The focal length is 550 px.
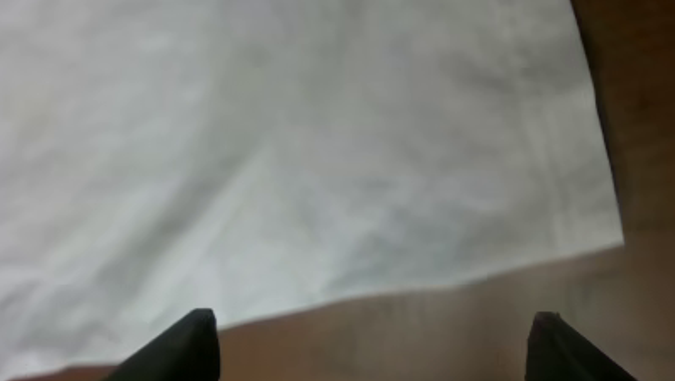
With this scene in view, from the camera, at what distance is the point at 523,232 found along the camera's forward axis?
189mm

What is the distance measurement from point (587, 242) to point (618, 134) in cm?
4.1

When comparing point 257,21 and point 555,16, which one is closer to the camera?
point 555,16

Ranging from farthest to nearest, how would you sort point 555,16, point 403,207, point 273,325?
point 273,325 > point 403,207 > point 555,16

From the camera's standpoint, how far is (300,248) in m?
0.216

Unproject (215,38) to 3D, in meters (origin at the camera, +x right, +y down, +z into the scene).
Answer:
(-0.039, -0.050, 0.179)

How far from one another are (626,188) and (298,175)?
4.37 inches

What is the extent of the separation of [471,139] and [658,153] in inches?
2.28

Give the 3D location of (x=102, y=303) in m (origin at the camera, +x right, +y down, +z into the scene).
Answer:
(-0.106, 0.051, 0.260)

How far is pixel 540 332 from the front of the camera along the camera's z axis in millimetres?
88

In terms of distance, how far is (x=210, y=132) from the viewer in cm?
19.8

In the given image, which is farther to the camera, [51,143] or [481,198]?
[51,143]

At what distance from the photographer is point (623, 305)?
19.5 cm

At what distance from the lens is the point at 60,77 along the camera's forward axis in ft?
0.658

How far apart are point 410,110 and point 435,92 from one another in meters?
0.011

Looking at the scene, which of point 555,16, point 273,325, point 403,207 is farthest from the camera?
point 273,325

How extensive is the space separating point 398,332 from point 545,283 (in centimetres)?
6.3

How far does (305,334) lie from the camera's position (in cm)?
24.0

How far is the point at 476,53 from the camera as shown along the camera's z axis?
0.161m

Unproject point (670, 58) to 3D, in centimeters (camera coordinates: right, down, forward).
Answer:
(9.6, -3.8, 14.8)

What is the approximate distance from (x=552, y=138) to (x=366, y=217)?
7.1 centimetres

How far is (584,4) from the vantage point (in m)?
0.147

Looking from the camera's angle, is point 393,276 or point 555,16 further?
point 393,276
